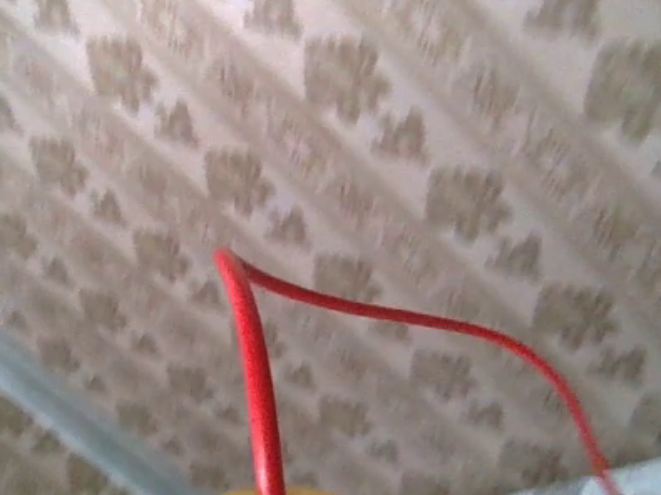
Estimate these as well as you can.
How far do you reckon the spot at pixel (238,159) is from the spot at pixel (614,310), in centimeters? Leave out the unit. 32.9
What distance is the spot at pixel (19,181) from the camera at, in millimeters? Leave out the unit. 655
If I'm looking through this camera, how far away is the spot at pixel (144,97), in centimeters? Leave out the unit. 55.0
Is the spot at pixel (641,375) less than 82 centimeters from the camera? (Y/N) Y
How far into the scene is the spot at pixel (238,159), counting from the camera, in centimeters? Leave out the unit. 56.0
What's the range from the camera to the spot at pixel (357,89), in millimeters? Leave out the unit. 492
